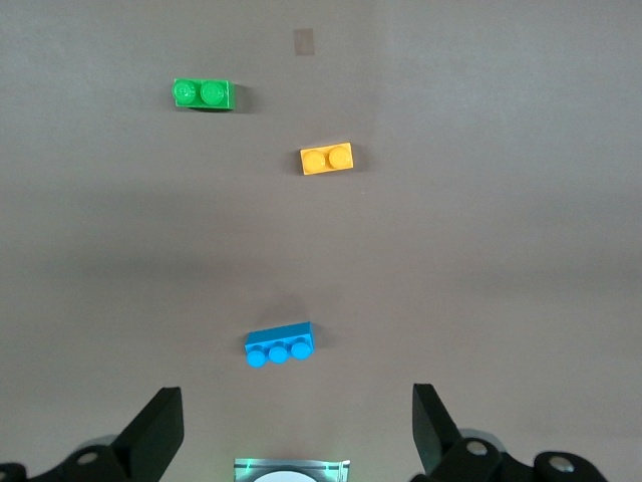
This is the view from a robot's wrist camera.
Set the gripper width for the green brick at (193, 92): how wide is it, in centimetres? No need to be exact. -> roughly 3 centimetres
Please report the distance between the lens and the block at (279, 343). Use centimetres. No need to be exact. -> Estimated at 54 centimetres.
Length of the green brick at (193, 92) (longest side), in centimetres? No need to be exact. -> It measures roughly 7 centimetres.
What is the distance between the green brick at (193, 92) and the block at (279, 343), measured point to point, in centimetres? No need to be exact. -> I get 34 centimetres.
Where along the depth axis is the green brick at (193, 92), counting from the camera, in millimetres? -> Around 440 millimetres.
